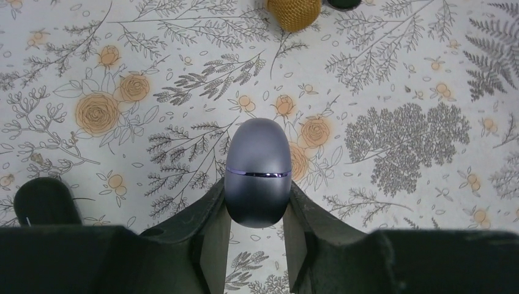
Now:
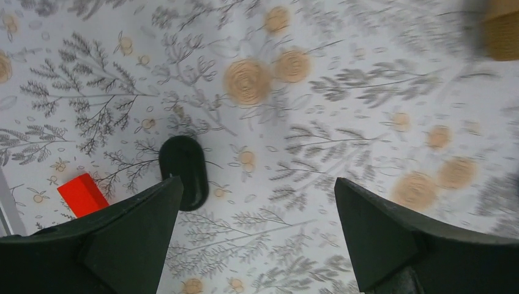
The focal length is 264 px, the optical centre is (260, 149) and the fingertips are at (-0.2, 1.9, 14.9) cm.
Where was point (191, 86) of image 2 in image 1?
[44, 132]
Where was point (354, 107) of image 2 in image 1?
[201, 104]
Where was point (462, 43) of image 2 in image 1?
[267, 29]
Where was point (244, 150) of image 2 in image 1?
[111, 175]
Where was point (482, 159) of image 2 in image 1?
[330, 112]
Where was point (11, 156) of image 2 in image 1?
out of view
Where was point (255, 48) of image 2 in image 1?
[97, 82]
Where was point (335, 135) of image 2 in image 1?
[192, 133]
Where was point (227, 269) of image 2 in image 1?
out of view
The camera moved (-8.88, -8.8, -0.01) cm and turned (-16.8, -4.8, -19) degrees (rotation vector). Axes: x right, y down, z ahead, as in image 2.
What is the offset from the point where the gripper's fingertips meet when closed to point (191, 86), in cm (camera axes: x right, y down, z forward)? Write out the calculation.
Match in image 1: (44, 132)
Lens distortion: small
Corrected for the turn = (44, 132) rotated by (16.8, 4.8, 19) degrees = (89, -16)
Disparity in x = 89 − 191 = -102 px
Pixels from centre = 89 − 260 = -171 px
Depth = (focal length × move right − pixels from centre × move ahead) ÷ disparity = (264 × (-8.88) − (-171) × (-0.01)) ÷ (-102) = (-2344.32 − 1.71) ÷ (-102) = -2346.03 ÷ (-102) = 23.0 cm
Right of the camera = (x − centre x) × depth ÷ focal length = (191 − 260) × 23.0 ÷ 264 = -6.0 cm
Down from the camera = (y − centre y) × depth ÷ focal length = (86 − 149) × 23.0 ÷ 264 = -5.5 cm
From the fingertips = (right, down, depth) − fingertips = (-6.0, -5.5, 23.0) − (-0.2, 1.9, 14.9) = (-5.8, -7.4, 8.1) cm
Would closing now pinch that exact spot? no
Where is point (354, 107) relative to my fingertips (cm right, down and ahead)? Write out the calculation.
Match in image 1: (201, 104)
Lens distortion: small
Corrected for the turn = (201, 104) rotated by (16.8, 4.8, 19) degrees = (252, 5)
Disparity in x = 252 − 354 = -102 px
Pixels from centre = 252 − 260 = -8 px
Depth = (focal length × move right − pixels from centre × move ahead) ÷ disparity = (264 × (-8.88) − (-8) × (-0.01)) ÷ (-102) = (-2344.32 − 0.08) ÷ (-102) = -2344.4 ÷ (-102) = 23.0 cm
Right of the camera = (x − centre x) × depth ÷ focal length = (354 − 260) × 23.0 ÷ 264 = 8.2 cm
Down from the camera = (y − centre y) × depth ÷ focal length = (107 − 149) × 23.0 ÷ 264 = -3.7 cm
From the fingertips = (right, down, depth) − fingertips = (8.2, -3.7, 23.0) − (-0.2, 1.9, 14.9) = (8.4, -5.6, 8.1) cm
Would closing now pinch that exact spot? no
